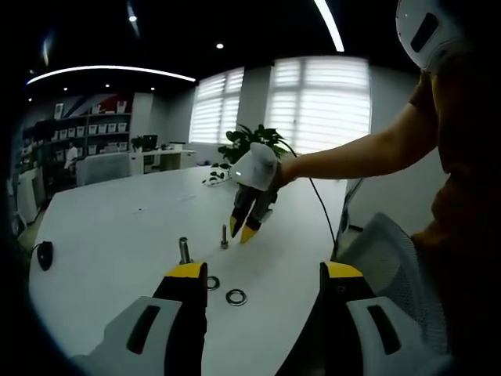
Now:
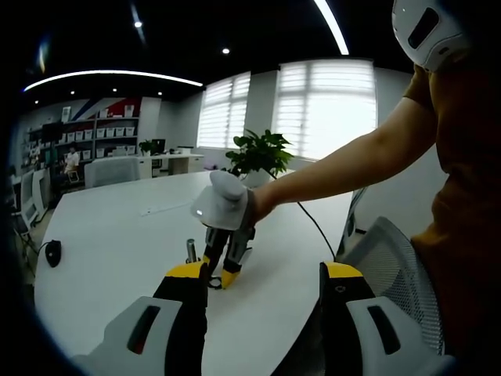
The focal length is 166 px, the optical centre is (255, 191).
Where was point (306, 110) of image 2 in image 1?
[300, 105]
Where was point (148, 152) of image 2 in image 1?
[140, 148]
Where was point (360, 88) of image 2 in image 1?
[354, 85]
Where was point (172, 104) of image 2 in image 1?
[164, 100]
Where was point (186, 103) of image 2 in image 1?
[179, 99]
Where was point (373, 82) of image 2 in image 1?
[367, 80]
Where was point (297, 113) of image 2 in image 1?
[290, 108]
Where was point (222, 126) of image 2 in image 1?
[214, 121]
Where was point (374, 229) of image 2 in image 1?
[372, 225]
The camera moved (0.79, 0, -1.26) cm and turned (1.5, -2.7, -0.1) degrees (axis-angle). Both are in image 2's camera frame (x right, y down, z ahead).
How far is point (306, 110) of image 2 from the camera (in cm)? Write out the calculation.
In image 1: (300, 105)
Lens distortion: too large to triangulate
Depth by eye: about 214.2 cm
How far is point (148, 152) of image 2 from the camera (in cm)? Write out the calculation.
In image 1: (140, 148)
Lens distortion: too large to triangulate
Depth by eye: about 223.7 cm
